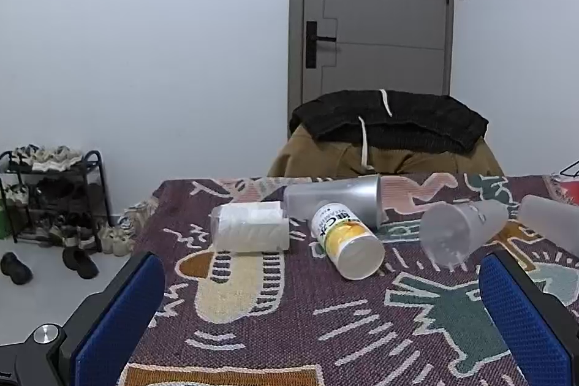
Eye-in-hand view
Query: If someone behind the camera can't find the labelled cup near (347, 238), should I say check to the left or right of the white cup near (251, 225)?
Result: Right
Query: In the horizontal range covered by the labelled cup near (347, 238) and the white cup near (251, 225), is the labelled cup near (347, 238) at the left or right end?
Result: Right
